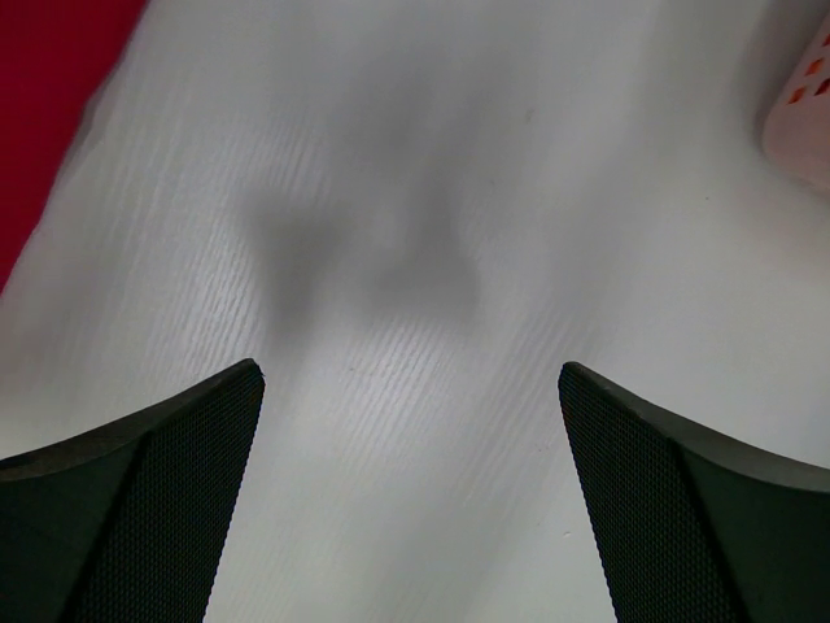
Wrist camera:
In the direction the fingers point, how far is the red cloth at (61, 46) ahead of the jaws? Roughly is fine. Don't use digits.
Answer: eighty-six millimetres
Determine if the red cloth at (61, 46) is positioned left of the end effector. Return a boolean.
Answer: true
